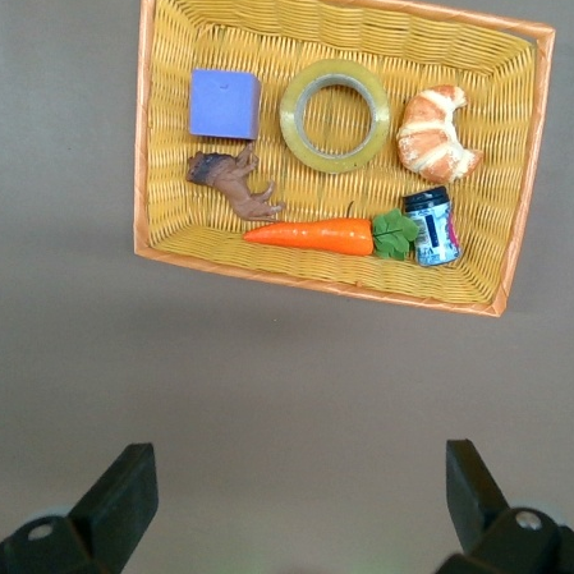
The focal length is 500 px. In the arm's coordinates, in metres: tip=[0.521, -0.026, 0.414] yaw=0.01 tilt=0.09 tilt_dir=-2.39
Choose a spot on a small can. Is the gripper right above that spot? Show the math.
Small can: at (427, 209)
Spot straight below the gripper: (347, 259)
Error right in the picture ≈ 0.085 m
Error up in the picture ≈ 0.057 m
Picture right, in the arm's axes = (cos(yaw), sin(yaw)) = (cos(0.01), sin(0.01)) = (1.000, 0.010)
Picture up, in the arm's axes = (-sin(yaw), cos(yaw)) = (-0.010, 1.000)
Move = error right × picture right + error up × picture up = 0.085 × (1.000, 0.010) + 0.057 × (-0.010, 1.000) = (0.084, 0.058) m
Target = tip + move = (0.521, -0.026) + (0.084, 0.058) = (0.605, 0.032) m
Length of the move = √(0.084² + 0.058²) = 0.102 m
Lined up (within 0.02 m)? 0.102 ≥ 0.02, so no
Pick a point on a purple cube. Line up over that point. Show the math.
Purple cube: at (225, 97)
Spot straight below the gripper: (347, 259)
Error right in the picture ≈ -0.117 m
Error up in the picture ≈ 0.168 m
Picture right, in the arm's axes = (cos(yaw), sin(yaw)) = (cos(0.01), sin(0.01)) = (1.000, 0.010)
Picture up, in the arm's axes = (-sin(yaw), cos(yaw)) = (-0.010, 1.000)
Move = error right × picture right + error up × picture up = -0.117 × (1.000, 0.010) + 0.168 × (-0.010, 1.000) = (-0.119, 0.167) m
Target = tip + move = (0.521, -0.026) + (-0.119, 0.167) = (0.402, 0.141) m
Length of the move = √((-0.119)² + 0.167²) = 0.205 m
Already lined up (within 0.02 m)? 0.205 ≥ 0.02, so no
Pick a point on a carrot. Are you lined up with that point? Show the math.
Carrot: at (345, 235)
Spot straight below the gripper: (347, 259)
Error right in the picture ≈ -0.002 m
Error up in the picture ≈ 0.027 m
Picture right, in the arm's axes = (cos(yaw), sin(yaw)) = (cos(0.01), sin(0.01)) = (1.000, 0.010)
Picture up, in the arm's axes = (-sin(yaw), cos(yaw)) = (-0.010, 1.000)
Move = error right × picture right + error up × picture up = -0.002 × (1.000, 0.010) + 0.027 × (-0.010, 1.000) = (-0.002, 0.027) m
Target = tip + move = (0.521, -0.026) + (-0.002, 0.027) = (0.519, 0.001) m
Length of the move = √((-0.002)² + 0.027²) = 0.027 m
Lined up (within 0.02 m)? 0.027 ≥ 0.02, so no
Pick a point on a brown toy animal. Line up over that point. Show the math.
Brown toy animal: at (225, 171)
Spot straight below the gripper: (347, 259)
Error right in the picture ≈ -0.130 m
Error up in the picture ≈ 0.097 m
Picture right, in the arm's axes = (cos(yaw), sin(yaw)) = (cos(0.01), sin(0.01)) = (1.000, 0.010)
Picture up, in the arm's axes = (-sin(yaw), cos(yaw)) = (-0.010, 1.000)
Move = error right × picture right + error up × picture up = -0.130 × (1.000, 0.010) + 0.097 × (-0.010, 1.000) = (-0.131, 0.096) m
Target = tip + move = (0.521, -0.026) + (-0.131, 0.096) = (0.390, 0.070) m
Length of the move = √((-0.131)² + 0.096²) = 0.162 m
Already lined up (within 0.02 m)? 0.162 ≥ 0.02, so no
